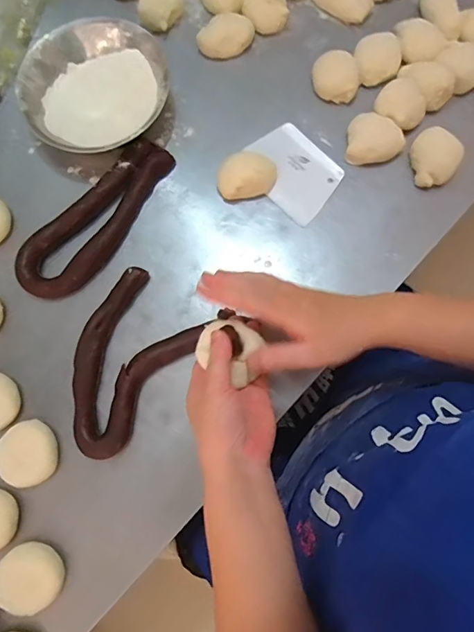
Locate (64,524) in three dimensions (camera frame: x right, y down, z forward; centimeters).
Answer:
(-19.2, 23.3, 50.2)

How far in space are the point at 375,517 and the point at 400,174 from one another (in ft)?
1.416

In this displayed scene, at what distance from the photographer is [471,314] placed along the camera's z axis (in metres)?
0.387

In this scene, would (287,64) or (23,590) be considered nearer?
(23,590)

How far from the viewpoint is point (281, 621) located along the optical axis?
1.013 ft

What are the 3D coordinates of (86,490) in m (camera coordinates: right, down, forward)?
(-0.170, 0.198, 0.509)

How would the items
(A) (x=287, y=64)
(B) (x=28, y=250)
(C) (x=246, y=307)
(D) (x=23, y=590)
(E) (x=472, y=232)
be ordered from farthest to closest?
(E) (x=472, y=232) > (A) (x=287, y=64) > (B) (x=28, y=250) > (D) (x=23, y=590) > (C) (x=246, y=307)

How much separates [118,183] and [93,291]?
0.140 m

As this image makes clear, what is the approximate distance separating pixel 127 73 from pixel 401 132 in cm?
36.7

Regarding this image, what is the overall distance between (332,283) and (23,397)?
0.391m

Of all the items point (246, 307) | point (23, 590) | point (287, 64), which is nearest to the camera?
point (246, 307)

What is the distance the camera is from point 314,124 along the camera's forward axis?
0.595m

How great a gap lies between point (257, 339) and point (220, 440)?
0.339ft

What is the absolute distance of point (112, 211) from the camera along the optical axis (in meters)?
0.570

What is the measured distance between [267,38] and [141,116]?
0.211 metres

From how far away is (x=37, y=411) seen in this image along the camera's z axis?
52.7 centimetres

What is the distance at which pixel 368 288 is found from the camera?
0.541m

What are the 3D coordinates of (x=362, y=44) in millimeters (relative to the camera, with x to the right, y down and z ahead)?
(163, -354, 588)

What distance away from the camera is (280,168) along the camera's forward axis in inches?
22.96

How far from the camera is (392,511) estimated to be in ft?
0.897

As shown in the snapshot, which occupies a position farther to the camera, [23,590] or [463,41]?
[463,41]

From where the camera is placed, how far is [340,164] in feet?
1.901

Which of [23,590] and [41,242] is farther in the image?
[41,242]
